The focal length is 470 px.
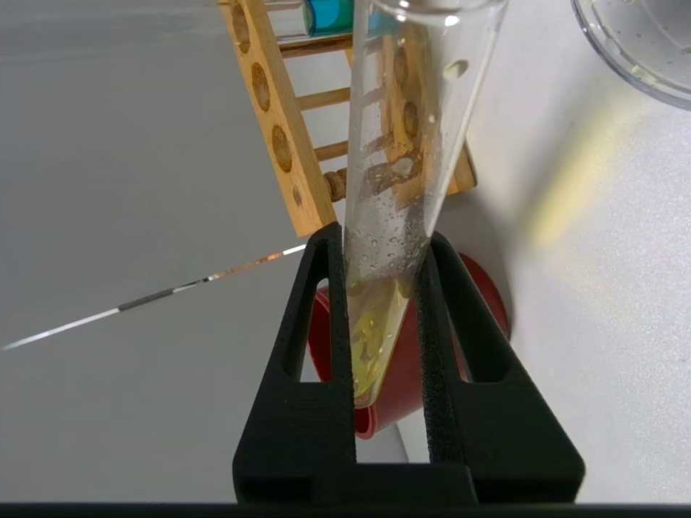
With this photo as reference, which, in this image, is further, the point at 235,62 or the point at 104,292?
the point at 235,62

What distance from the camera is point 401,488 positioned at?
6.1cm

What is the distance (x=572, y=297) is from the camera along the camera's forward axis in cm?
20.5

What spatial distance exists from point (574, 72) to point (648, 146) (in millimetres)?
38

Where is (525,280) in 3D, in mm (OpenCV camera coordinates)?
(88, 11, 227)

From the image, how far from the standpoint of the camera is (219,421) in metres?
0.399

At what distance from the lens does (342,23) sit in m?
0.227

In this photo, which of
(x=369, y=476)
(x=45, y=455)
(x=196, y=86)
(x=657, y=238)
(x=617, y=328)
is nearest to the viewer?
(x=369, y=476)

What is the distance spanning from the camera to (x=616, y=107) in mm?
160

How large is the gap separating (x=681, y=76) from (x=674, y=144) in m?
0.045

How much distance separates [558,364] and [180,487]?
0.321 m

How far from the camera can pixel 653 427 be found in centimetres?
18.9

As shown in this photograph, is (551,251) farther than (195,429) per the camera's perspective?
No

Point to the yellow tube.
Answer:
(395, 179)

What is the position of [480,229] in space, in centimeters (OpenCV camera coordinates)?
(7.1, -1.6, 24.5)

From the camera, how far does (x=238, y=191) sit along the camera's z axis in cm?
41.3

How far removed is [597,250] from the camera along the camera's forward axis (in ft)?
0.608

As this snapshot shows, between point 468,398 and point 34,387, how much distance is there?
0.384 meters
